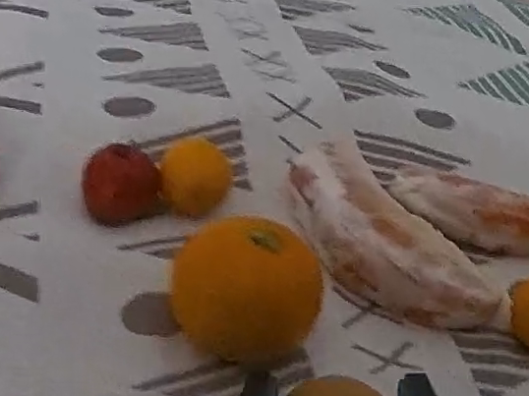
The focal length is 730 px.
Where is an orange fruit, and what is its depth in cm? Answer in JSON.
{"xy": [242, 282], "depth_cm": 17.0}
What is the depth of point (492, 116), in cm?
32.8
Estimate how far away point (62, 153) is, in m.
0.22
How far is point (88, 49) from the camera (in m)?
0.28
